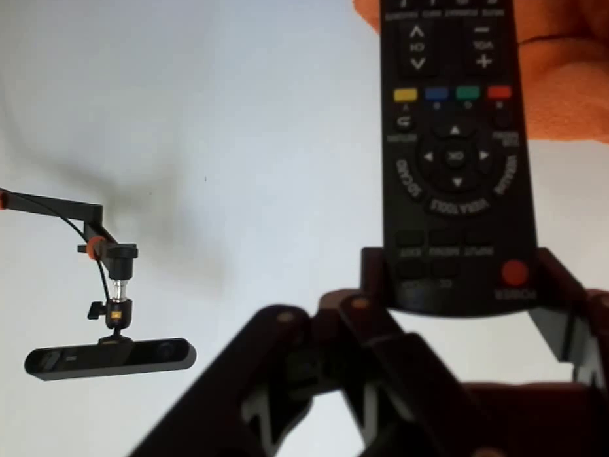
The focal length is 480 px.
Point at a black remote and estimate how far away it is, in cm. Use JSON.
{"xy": [457, 182], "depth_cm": 15.1}
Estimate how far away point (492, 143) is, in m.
0.15
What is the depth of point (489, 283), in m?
0.14
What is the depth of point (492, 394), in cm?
9.3
